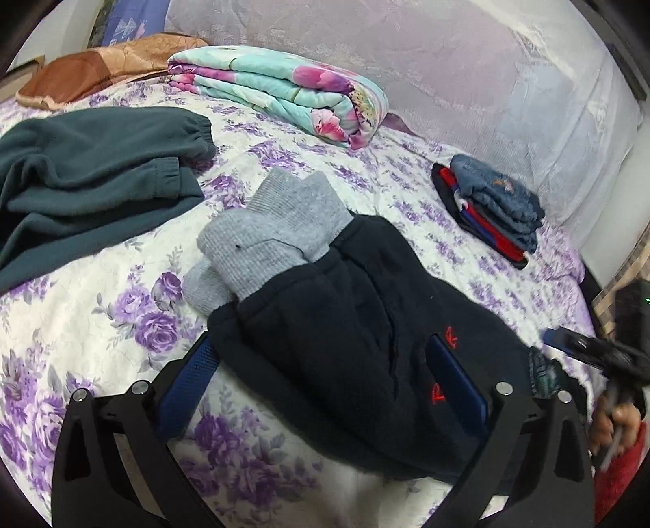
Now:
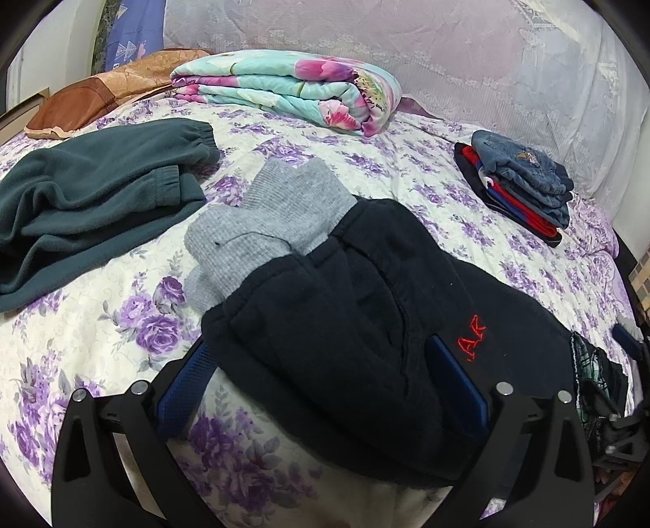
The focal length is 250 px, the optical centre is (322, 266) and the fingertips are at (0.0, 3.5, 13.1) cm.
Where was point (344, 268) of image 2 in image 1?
[346, 278]
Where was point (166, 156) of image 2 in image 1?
[166, 146]
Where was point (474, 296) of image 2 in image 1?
[447, 310]
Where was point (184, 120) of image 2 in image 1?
[183, 111]
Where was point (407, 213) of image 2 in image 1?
[395, 231]
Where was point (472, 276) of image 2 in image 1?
[444, 292]
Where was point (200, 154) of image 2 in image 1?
[199, 149]
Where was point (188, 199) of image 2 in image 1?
[186, 194]
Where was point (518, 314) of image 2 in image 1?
[484, 329]
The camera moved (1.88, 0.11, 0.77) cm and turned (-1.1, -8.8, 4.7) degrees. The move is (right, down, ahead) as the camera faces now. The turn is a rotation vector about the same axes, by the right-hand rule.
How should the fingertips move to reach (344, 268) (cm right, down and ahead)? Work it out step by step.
In image 1: (346, 278)
Lens distortion: small
Corrected for the turn = (346, 278) rotated by (1.1, 8.8, -4.7) degrees = (386, 270)
Shift in x = 386 − 344 = 42 px
Pixels from centre = 386 − 322 = 64 px
Depth = (focal length × move right − pixels from centre × move ahead) ÷ shift = (250 × 1.88 − 64 × 0.77) ÷ 42 = (470 − 49.28) ÷ 42 = 420.72 ÷ 42 = 10.0 cm
Right of the camera = (x − centre x) × depth ÷ focal length = (344 − 322) × 10.0 ÷ 250 = 0.9 cm
Down from the camera = (y − centre y) × depth ÷ focal length = (268 − 266) × 10.0 ÷ 250 = 0.1 cm
From the fingertips = (right, down, depth) − fingertips = (0.9, 0.1, 10.0) − (0.0, 3.5, 13.1) = (0.9, -3.4, -3.1) cm
Between the fingers? no
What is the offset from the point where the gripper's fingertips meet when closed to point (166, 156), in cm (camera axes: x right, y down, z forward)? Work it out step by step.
In image 1: (166, 146)
Lens distortion: large, but it has little effect on this depth
Corrected for the turn = (166, 146) rotated by (1.1, 8.8, -4.7) degrees = (205, 161)
Shift in x = 205 − 166 = 39 px
Pixels from centre = 205 − 322 = -117 px
Depth = (focal length × move right − pixels from centre × move ahead) ÷ shift = (250 × 1.88 − (-117) × 0.77) ÷ 39 = (470 − (-90.09)) ÷ 39 = 560.09 ÷ 39 = 14.4 cm
Right of the camera ≈ -11.4 cm
Down from the camera ≈ -8.1 cm
From the fingertips = (right, down, depth) − fingertips = (-11.4, -8.1, 14.4) − (0.0, 3.5, 13.1) = (-11.4, -11.6, 1.3) cm
Between the fingers? no
